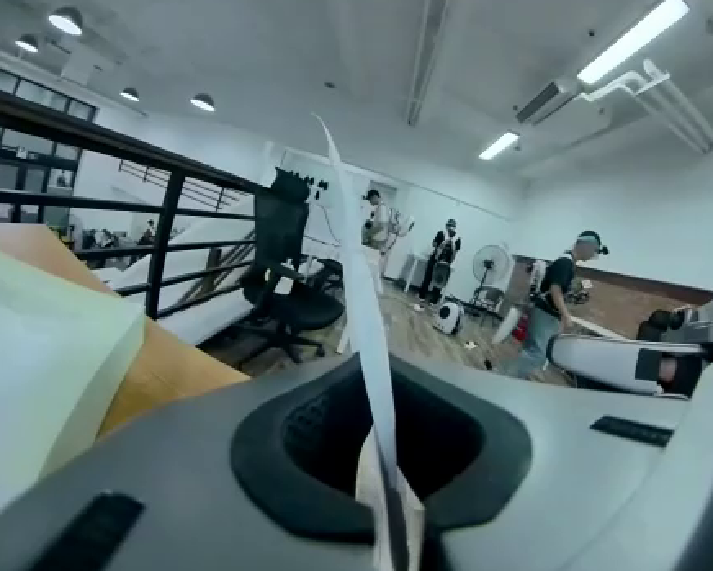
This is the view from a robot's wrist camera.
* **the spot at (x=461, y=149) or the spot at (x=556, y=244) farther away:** the spot at (x=461, y=149)
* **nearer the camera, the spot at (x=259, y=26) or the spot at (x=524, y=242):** the spot at (x=259, y=26)
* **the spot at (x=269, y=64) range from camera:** 10.8 ft
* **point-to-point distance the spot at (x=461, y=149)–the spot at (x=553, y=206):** 7.3 ft
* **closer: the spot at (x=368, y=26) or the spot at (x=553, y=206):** the spot at (x=368, y=26)
